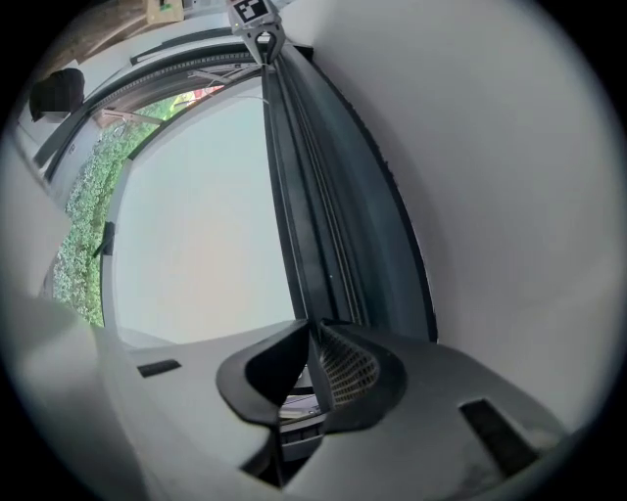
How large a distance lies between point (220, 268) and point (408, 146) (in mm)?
354

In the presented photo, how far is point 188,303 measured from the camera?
225 mm

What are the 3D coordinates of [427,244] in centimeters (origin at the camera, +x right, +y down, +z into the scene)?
(15.1, -0.4, 16.9)

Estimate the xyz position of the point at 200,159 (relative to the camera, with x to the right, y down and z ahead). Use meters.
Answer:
(-0.283, -0.221, 0.282)

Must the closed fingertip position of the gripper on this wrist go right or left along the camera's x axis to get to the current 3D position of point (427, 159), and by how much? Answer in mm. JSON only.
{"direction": "right", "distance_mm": 151}

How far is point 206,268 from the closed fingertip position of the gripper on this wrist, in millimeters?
232

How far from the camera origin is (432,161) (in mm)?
139

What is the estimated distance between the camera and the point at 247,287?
0.227m

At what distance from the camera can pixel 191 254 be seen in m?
0.243

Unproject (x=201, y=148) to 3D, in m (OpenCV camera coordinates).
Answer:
(-0.297, -0.262, 0.290)

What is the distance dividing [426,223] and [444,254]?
0.046 metres

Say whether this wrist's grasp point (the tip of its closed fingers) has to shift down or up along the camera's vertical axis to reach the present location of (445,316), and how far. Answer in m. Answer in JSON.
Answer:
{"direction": "down", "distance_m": 0.037}

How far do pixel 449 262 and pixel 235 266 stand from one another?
1.022ft

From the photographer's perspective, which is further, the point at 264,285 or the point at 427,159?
the point at 264,285

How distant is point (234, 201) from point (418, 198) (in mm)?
306

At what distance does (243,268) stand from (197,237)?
0.127 metres

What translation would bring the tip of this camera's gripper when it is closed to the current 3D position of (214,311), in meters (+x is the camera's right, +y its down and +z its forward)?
(-0.168, 0.060, 0.113)

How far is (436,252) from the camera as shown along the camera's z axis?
15.8cm

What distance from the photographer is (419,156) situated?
6.03 inches

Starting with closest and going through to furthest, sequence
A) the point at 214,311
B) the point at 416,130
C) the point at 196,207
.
the point at 416,130 < the point at 214,311 < the point at 196,207

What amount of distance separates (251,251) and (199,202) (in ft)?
0.577

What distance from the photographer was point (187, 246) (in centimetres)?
24.7

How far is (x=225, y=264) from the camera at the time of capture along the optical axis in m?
0.235

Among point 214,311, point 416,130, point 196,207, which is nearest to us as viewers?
point 416,130

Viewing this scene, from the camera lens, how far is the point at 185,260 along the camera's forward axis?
242mm

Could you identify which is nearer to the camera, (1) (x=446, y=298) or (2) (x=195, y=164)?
(1) (x=446, y=298)
